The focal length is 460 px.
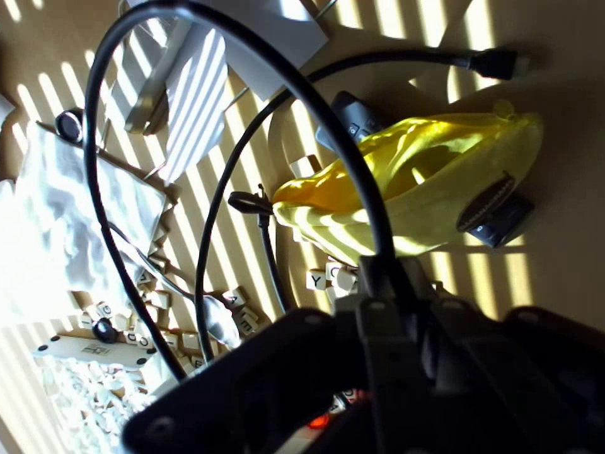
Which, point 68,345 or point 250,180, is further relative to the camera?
point 68,345

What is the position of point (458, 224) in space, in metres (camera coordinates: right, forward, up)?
(0.115, 0.340, 0.002)

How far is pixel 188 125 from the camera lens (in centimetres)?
43.3

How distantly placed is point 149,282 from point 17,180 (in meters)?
0.175

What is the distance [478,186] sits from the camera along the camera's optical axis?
0.326m

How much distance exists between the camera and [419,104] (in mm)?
366

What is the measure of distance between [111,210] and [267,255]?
0.580 ft

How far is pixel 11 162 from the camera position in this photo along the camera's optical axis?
1.648 feet

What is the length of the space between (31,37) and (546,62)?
17.79 inches

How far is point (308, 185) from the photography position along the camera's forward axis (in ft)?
1.319

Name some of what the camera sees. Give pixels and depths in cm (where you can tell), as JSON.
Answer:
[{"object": "yellow pouch", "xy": [443, 215], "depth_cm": 33.6}, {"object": "black plug", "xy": [494, 65], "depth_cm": 33.3}, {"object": "cable", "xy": [91, 148]}, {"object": "spoon", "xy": [220, 321], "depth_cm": 48.5}]

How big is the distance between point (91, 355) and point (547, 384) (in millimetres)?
546

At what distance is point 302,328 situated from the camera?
115 mm

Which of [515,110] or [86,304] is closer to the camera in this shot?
[515,110]

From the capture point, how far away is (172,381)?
51.0 cm

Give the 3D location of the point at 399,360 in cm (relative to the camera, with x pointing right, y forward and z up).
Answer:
(2.0, 9.6, -2.8)

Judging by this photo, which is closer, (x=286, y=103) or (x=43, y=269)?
(x=286, y=103)

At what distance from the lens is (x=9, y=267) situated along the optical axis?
54.8cm
